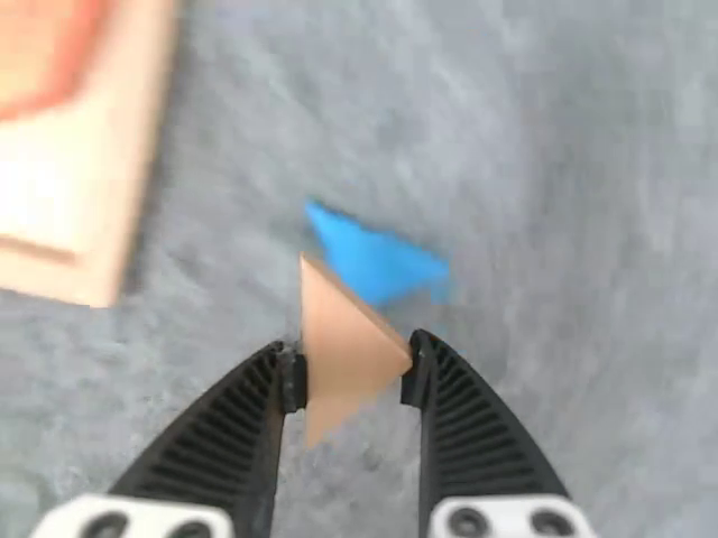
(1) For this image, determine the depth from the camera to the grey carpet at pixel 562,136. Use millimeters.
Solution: 164
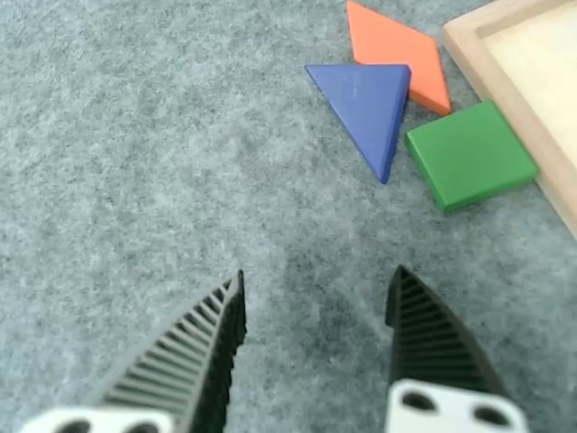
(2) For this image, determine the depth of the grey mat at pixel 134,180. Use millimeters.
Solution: 193
